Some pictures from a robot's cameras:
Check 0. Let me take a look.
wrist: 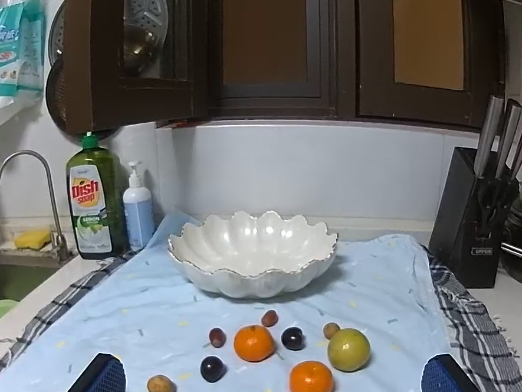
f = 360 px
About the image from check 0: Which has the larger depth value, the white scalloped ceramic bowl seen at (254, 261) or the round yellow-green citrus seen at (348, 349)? The white scalloped ceramic bowl
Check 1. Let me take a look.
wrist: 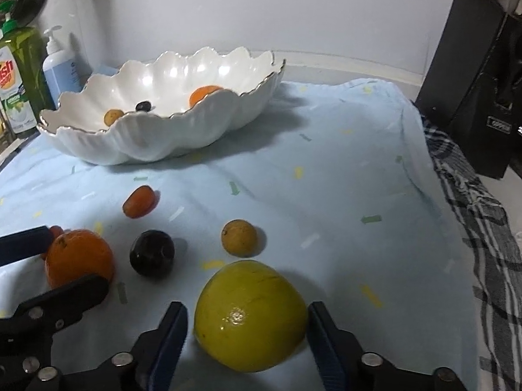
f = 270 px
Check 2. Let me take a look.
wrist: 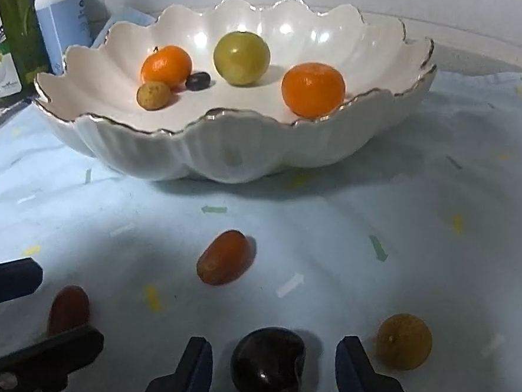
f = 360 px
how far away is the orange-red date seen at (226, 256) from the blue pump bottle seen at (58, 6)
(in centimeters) Around 38.0 cm
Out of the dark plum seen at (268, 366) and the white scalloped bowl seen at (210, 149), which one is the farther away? The white scalloped bowl
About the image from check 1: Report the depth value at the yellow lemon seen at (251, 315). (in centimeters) Around 9.2 cm
